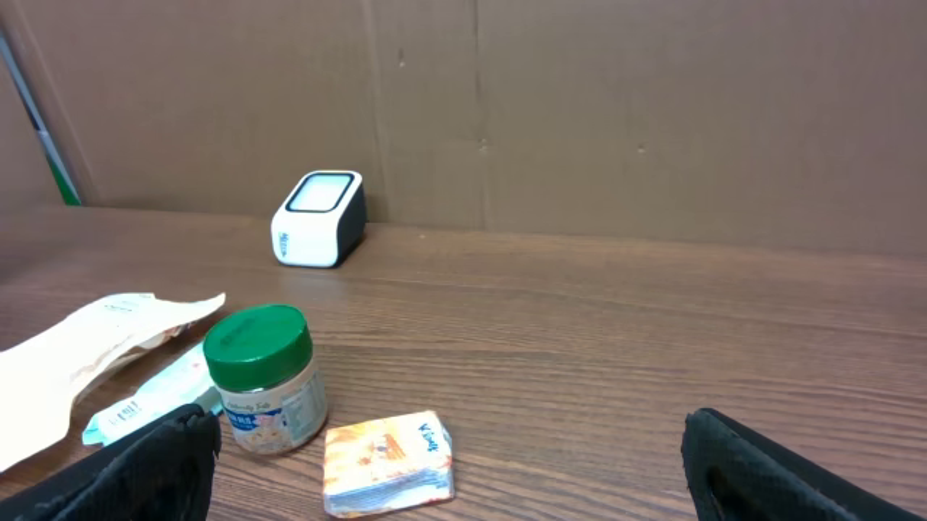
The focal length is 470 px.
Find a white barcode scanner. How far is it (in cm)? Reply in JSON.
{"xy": [320, 217], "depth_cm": 55.8}
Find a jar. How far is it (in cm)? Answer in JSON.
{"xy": [262, 363], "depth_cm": 28.7}
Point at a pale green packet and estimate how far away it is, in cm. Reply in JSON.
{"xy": [181, 385], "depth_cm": 35.6}
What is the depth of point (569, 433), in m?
0.324
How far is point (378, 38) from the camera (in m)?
0.589
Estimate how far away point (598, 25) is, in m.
0.509
